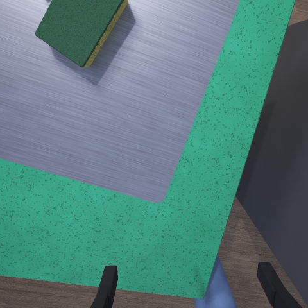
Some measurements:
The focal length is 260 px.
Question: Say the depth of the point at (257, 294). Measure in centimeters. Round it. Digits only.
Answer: 143

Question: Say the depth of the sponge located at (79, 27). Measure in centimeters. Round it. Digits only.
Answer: 32

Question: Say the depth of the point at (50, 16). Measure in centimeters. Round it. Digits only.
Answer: 31

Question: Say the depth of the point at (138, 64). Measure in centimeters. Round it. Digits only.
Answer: 36

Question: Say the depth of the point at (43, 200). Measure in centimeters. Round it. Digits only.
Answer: 43

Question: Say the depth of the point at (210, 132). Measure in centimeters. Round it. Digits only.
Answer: 39

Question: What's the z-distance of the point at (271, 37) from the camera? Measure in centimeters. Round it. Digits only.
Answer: 35

